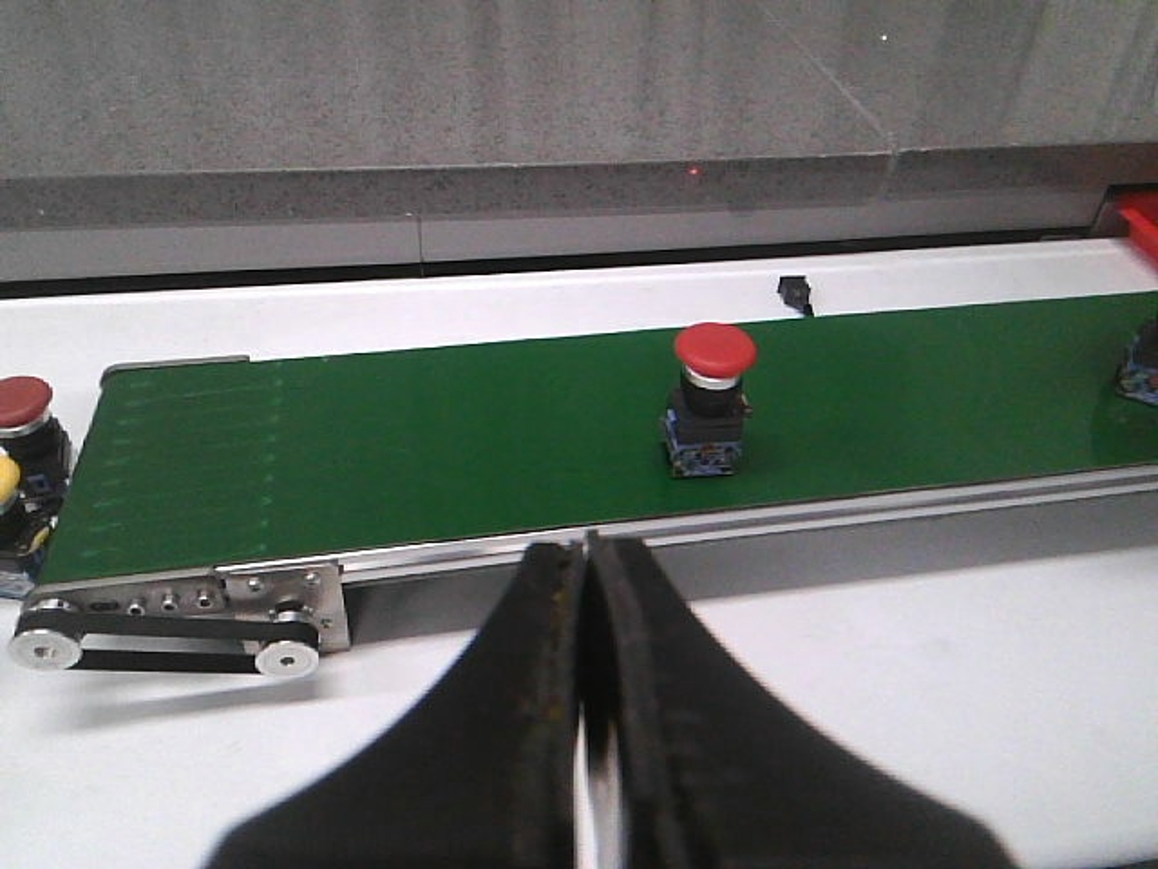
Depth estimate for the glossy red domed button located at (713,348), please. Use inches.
Its depth is about 16.6 inches.
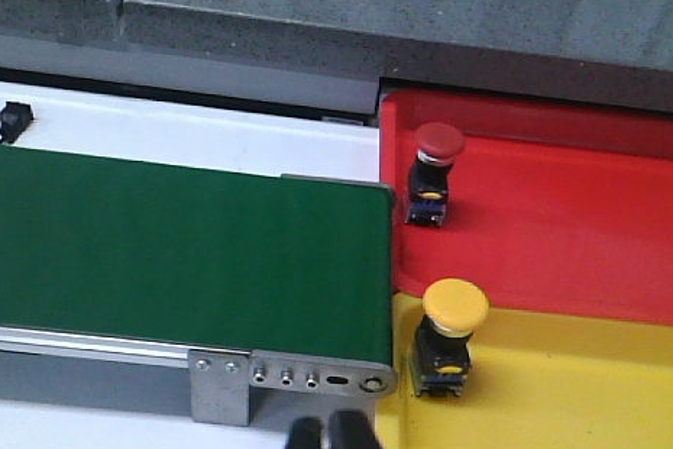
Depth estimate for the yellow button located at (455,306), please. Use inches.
Its depth is about 16.0 inches.
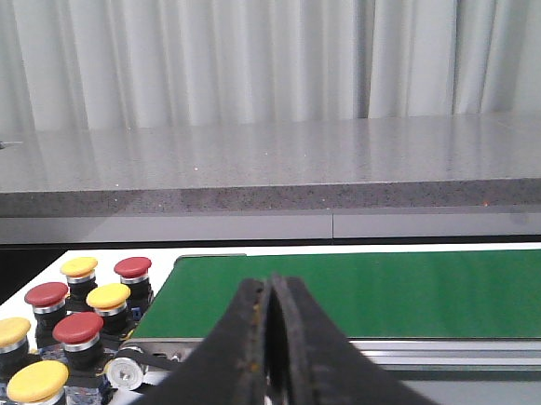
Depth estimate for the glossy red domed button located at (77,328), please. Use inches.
Its depth is about 14.6 inches.
